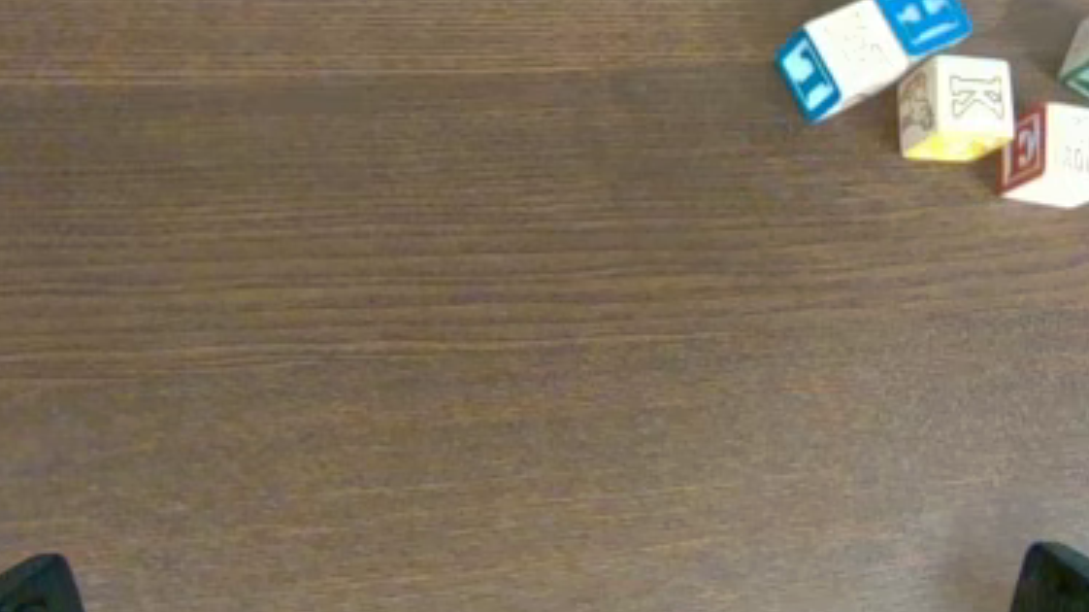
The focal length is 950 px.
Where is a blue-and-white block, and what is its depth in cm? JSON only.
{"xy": [840, 59], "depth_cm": 34.4}
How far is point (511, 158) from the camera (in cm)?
35.2
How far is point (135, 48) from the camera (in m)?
0.343
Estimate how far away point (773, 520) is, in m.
0.336
